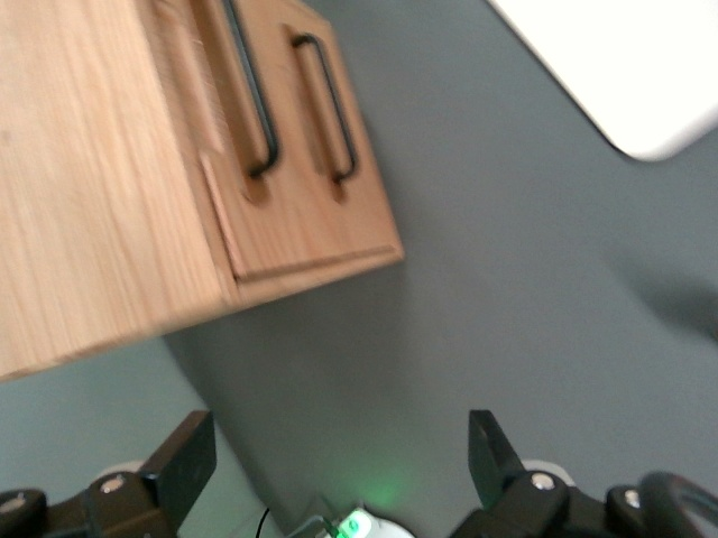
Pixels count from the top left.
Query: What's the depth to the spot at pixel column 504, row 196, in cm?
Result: 51.9 centimeters
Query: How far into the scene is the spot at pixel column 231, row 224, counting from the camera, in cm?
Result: 29.3 centimeters
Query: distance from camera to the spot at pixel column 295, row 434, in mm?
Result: 725 millimeters
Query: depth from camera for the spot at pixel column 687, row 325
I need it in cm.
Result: 45.2 centimeters
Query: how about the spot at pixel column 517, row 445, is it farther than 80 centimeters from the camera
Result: no
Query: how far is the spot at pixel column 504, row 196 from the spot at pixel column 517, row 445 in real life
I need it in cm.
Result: 31.9 centimeters
